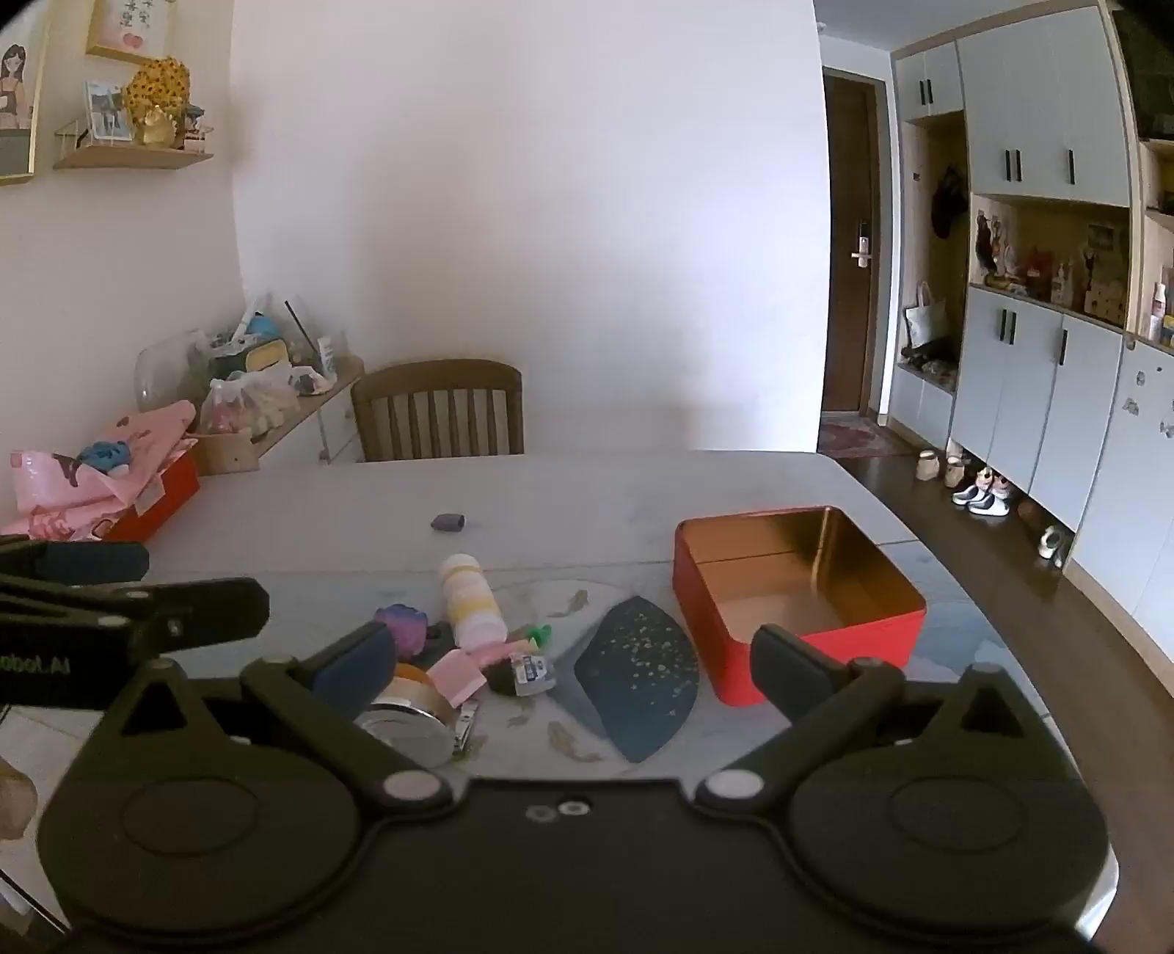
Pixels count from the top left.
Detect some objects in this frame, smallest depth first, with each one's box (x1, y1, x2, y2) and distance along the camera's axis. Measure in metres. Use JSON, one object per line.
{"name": "pink plastic block", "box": [428, 649, 486, 707], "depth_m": 0.408}
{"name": "purple toy", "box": [374, 604, 428, 661], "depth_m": 0.428}
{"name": "white yellow bottle", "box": [438, 554, 508, 652], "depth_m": 0.433}
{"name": "small dark gray object", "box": [431, 514, 466, 534], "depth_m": 0.637}
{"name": "wooden chair", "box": [352, 360, 524, 462], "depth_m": 1.396}
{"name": "white tote bag", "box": [905, 281, 949, 349], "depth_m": 2.532}

